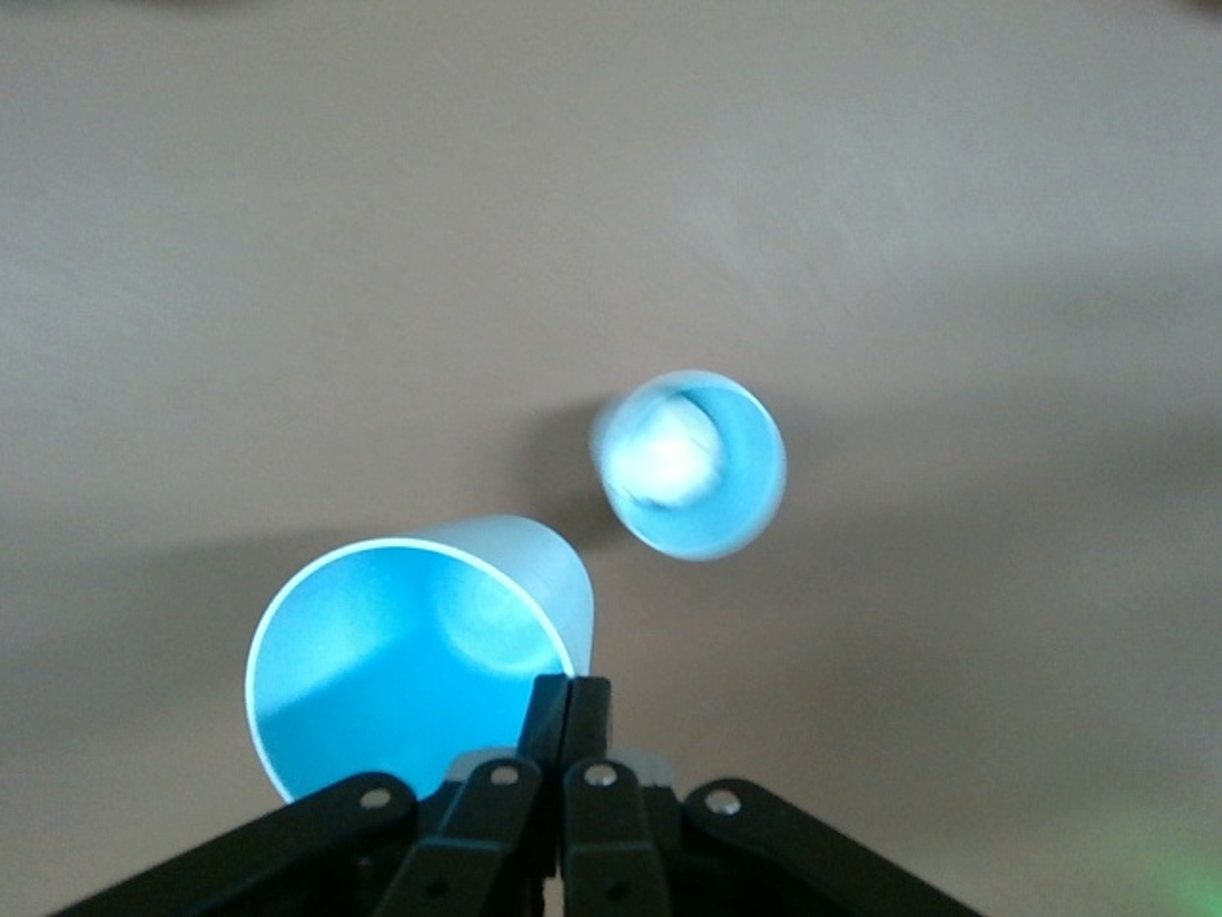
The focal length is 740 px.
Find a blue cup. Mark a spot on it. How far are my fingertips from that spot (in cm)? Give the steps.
Where the fingertips would meet: at (570, 746), depth ~ 16.4 cm
Blue cup: at (690, 449), depth ~ 38.3 cm
Forward = object depth - fingertip depth = 38.3 - 16.4 = 21.9 cm
Right of the fingertips ~ 4.8 cm
Down from the fingertips ~ -7.1 cm
Straight-line distance = sqrt(forward**2 + right**2 + down**2) = sqrt(21.9**2 + 4.8**2 + (-7.1)**2) = 23.5 cm
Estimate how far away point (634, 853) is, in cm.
9.2
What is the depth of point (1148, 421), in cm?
45.0
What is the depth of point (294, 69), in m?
0.327
